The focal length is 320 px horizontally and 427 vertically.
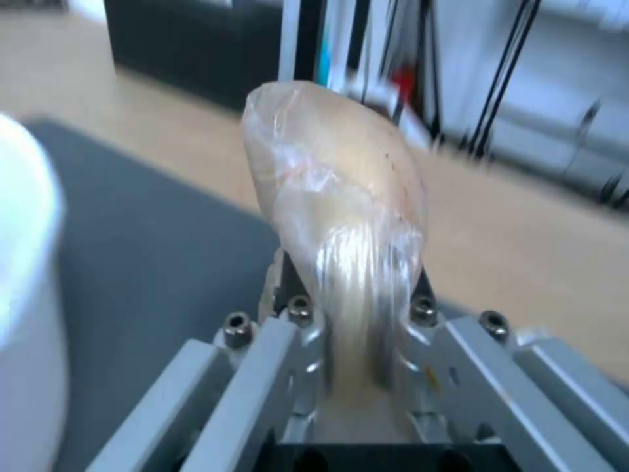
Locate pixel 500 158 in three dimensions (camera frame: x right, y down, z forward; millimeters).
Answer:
(1493, -445, 2556)

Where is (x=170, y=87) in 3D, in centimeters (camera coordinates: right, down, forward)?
(-19.9, -15.0, 44.0)

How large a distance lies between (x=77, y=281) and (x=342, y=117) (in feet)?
0.701

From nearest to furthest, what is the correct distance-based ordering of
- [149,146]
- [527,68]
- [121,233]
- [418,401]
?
[418,401] → [121,233] → [149,146] → [527,68]

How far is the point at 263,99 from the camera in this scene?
0.142 meters

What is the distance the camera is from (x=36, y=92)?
383mm

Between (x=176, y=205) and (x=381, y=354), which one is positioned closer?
(x=381, y=354)

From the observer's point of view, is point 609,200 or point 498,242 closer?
point 498,242

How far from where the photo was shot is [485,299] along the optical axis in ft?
0.949

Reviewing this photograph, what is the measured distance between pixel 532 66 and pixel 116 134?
107.08 inches

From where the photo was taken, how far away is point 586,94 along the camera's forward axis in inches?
87.91

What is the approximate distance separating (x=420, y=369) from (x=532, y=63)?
2.791 meters

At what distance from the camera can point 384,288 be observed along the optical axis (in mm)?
100

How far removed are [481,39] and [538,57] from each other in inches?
15.79

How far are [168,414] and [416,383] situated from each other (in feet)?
0.216

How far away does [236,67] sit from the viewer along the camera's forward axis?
39.8cm

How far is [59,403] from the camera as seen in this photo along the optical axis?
0.524 feet

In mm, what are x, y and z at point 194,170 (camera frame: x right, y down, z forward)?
(-128, -50, 339)

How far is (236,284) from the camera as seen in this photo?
9.89 inches

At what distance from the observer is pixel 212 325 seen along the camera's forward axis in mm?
224

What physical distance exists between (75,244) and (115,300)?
0.060 metres

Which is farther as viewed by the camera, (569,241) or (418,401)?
(569,241)

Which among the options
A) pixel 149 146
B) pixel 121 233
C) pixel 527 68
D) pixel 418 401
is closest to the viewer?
pixel 418 401
